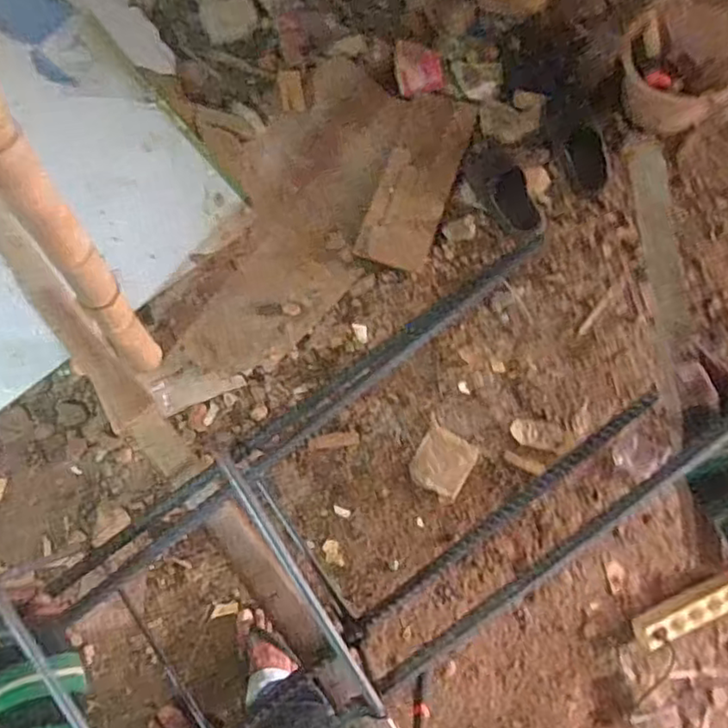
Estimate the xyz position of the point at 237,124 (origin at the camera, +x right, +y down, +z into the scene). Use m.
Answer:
(-0.304, -0.574, 1.525)

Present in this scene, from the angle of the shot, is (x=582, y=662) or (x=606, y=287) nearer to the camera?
(x=582, y=662)

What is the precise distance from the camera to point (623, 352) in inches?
56.20

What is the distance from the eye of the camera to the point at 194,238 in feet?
4.701

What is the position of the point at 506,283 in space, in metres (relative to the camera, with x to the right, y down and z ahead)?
(0.320, -0.184, 1.462)

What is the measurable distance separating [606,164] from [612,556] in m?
0.894

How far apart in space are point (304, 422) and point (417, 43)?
0.979 meters

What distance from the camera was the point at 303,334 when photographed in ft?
4.625

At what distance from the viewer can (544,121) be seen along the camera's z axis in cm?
155.5

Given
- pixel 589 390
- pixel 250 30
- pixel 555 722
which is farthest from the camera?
pixel 250 30

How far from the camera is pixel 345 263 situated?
146.8 centimetres

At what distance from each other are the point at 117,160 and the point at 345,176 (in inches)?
21.11

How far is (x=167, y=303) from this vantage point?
1.400 metres

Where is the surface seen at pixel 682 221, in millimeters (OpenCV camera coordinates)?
(739, -331, 1517)

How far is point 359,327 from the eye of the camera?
142.4 cm

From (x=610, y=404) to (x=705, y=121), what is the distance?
0.695m

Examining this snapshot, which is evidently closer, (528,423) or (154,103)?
(528,423)

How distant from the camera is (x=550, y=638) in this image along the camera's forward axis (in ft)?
4.174

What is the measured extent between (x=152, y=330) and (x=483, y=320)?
73.1cm

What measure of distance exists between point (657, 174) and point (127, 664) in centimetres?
152.3

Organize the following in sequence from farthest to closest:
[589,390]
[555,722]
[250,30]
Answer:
[250,30]
[589,390]
[555,722]

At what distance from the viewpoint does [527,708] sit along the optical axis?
1.240 metres

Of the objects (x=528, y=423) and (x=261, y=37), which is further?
(x=261, y=37)
